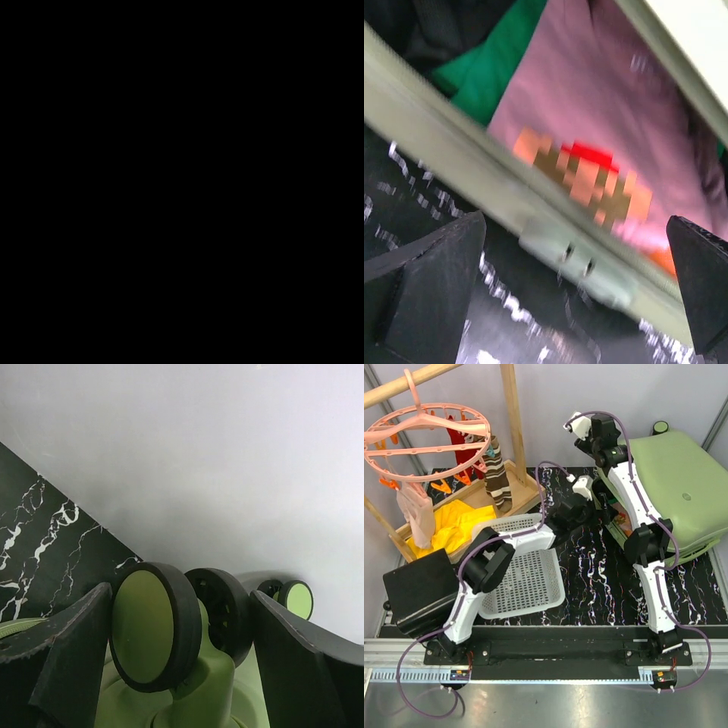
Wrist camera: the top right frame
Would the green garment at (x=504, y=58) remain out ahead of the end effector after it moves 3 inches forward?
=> Yes
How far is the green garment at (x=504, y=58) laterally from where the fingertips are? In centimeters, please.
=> It's 5.5 centimeters to the left.
